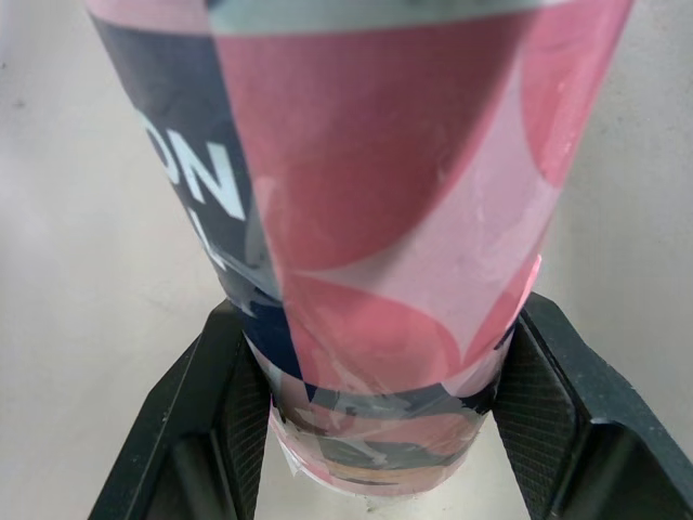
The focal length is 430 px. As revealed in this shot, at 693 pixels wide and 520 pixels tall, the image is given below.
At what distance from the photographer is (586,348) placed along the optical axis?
6.6 cm

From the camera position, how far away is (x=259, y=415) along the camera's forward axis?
0.073m

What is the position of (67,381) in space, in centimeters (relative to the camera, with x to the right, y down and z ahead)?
(-8.2, 3.6, 12.4)

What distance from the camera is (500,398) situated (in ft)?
0.257

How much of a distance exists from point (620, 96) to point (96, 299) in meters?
0.182

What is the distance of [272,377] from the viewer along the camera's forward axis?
0.068m

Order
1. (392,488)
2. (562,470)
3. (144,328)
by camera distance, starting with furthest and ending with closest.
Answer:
1. (144,328)
2. (392,488)
3. (562,470)

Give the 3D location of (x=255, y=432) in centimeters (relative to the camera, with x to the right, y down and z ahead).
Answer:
(-1.6, 2.9, 7.2)

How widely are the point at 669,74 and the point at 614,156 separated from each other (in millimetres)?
38

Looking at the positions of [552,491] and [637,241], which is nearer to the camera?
[552,491]

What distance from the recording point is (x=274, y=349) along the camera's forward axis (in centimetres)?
6.1

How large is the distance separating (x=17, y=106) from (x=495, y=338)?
0.577ft

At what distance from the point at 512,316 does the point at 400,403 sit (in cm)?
2.1

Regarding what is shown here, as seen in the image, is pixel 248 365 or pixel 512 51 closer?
pixel 512 51

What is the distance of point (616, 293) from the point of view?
12.3 centimetres

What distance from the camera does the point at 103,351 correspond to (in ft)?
0.413

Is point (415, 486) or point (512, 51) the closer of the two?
point (512, 51)

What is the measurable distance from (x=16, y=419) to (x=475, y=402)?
130 millimetres

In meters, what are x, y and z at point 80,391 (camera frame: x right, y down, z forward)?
(-0.078, 0.039, 0.123)

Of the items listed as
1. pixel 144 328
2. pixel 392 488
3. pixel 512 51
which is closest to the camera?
pixel 512 51

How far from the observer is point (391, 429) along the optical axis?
6.6 centimetres

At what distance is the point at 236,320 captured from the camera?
0.240ft

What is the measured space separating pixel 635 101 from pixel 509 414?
0.404 feet
